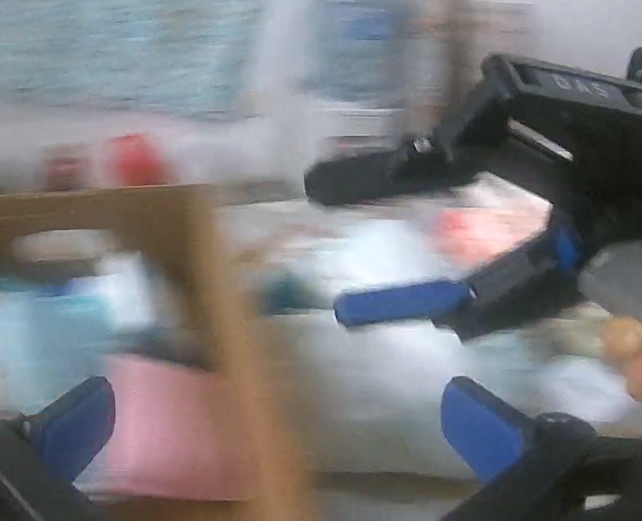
**The point at (x=191, y=451) vs the point at (x=305, y=65): is the first one farther from the camera?**
nope

**Tell me the distance from the viewpoint to the point at (x=397, y=47). A rough figure will do. Don't use digits.**
one hundred eighty-two centimetres

**Camera-wise, the point at (x=280, y=169) or the point at (x=109, y=55), which is closer?**
the point at (x=109, y=55)

**Does the gap between the lens and the point at (x=231, y=106) exceed 290 centimetres?**
nope

**Can you tell how far the point at (x=391, y=163) is from the camera? A rough figure will do. Don't use digits.**
seventeen centimetres

**What is the Euclidean distance between the point at (x=391, y=163) and the point at (x=231, y=106)? A rough figure will do. Don't use digits.**
one hundred eighty-three centimetres

